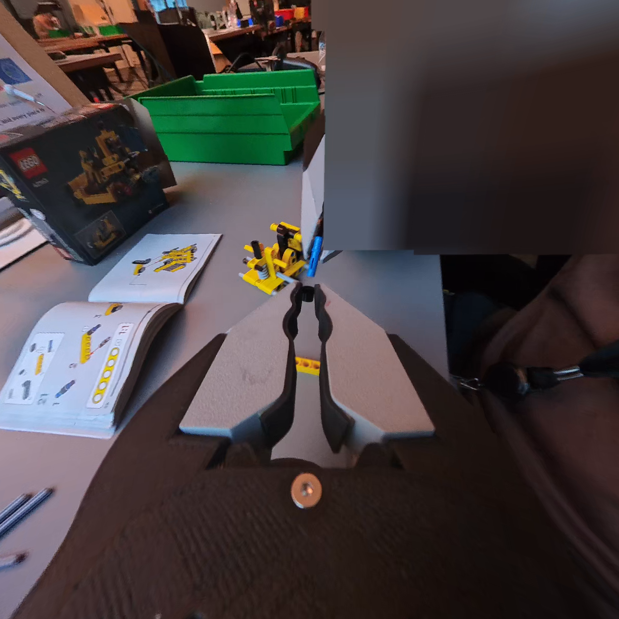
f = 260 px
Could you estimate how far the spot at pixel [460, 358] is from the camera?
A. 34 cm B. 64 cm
A.

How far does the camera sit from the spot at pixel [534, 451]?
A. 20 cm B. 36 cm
A.

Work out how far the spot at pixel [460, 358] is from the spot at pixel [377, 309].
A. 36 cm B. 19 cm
B.

